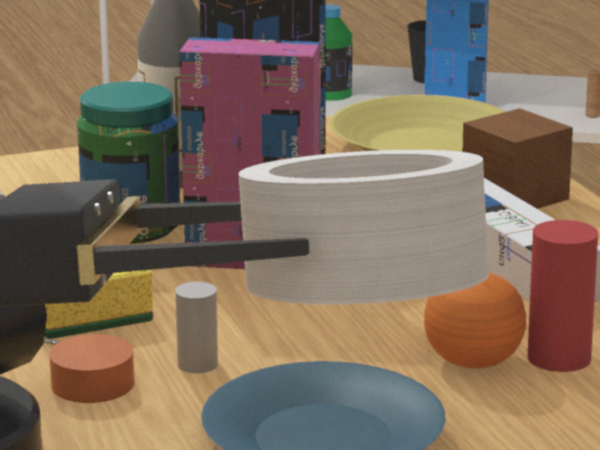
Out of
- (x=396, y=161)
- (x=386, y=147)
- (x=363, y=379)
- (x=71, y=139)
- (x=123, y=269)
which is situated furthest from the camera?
(x=71, y=139)

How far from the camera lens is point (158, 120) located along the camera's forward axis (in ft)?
4.503

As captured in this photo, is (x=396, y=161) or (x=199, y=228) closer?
(x=396, y=161)

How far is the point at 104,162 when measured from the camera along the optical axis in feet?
4.504

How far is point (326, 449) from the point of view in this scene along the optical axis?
43.16 inches

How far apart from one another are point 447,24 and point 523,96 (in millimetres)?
200

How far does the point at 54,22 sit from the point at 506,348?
3288mm

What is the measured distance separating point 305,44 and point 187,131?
3.98 inches

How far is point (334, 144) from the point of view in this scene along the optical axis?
1.602 m

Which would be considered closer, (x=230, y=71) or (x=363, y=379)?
(x=363, y=379)

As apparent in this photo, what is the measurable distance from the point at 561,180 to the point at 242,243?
0.763 metres

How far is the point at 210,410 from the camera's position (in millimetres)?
1114

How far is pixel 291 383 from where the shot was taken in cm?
115.7

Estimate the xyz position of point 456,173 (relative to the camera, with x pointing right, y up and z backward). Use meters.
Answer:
(0.062, 0.020, -0.755)

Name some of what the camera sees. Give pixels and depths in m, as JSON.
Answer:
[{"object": "block", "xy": [523, 155], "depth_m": 1.434}, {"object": "jar", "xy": [131, 143], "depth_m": 1.365}]

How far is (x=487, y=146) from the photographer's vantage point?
145.3 cm

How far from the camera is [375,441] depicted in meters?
1.105

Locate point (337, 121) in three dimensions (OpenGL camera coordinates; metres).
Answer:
(0.031, 0.086, -1.593)
